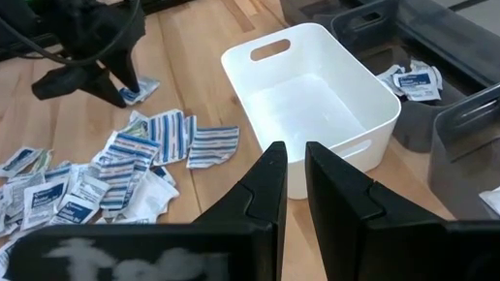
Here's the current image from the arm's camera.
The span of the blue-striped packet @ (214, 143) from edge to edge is 5.7 cm.
